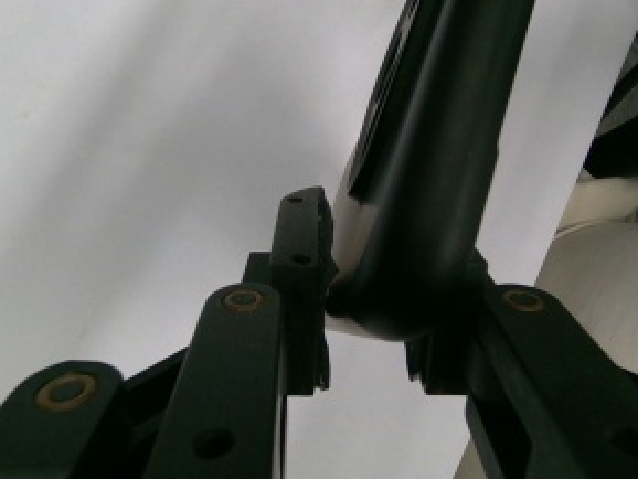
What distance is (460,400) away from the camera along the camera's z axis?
10.13 inches

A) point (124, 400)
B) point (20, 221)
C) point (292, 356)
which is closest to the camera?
point (124, 400)

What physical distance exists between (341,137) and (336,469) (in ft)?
0.530

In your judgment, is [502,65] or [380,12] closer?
[502,65]

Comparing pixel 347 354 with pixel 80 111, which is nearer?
pixel 80 111

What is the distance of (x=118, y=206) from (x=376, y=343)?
137 mm

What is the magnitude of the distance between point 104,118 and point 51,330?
89mm

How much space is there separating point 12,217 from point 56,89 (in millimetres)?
55

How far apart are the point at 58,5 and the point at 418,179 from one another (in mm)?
192

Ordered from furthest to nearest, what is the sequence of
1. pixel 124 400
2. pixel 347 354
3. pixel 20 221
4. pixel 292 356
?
pixel 347 354 → pixel 20 221 → pixel 292 356 → pixel 124 400

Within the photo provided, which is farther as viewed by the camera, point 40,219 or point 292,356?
point 40,219

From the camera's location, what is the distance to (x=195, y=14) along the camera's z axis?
0.700 feet

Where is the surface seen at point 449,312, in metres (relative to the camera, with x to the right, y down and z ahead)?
(0.021, 0.012, 0.077)

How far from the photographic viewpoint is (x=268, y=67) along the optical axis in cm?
22.4

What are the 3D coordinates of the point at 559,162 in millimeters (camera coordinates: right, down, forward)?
(146, -47, 286)

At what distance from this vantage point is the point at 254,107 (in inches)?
8.74

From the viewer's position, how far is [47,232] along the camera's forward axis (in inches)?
7.63

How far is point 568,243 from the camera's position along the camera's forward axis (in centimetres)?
34.4

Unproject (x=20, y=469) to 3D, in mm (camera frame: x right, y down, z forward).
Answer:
(-30, 23, 49)

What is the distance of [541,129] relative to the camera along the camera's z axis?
281 mm

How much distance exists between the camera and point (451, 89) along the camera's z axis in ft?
0.247

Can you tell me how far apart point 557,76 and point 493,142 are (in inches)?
9.95

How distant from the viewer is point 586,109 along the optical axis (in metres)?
0.292
